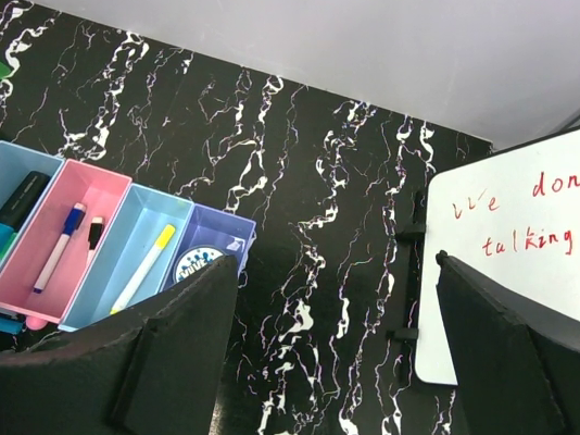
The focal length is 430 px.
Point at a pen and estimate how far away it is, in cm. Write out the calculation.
Position in the image: (75, 216)
Endpoints: (37, 293), (81, 204)
Size in pixels = sqrt((81 - 37)^2 + (293 - 204)^2) = 99 px
Physical size: about 11.0 cm
Distance from the camera = focal length * physical size / size in pixels = 430 * 11.0 / 99 = 47.8 cm
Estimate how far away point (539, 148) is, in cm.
51.9
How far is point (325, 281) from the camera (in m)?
0.566
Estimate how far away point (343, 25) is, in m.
0.552
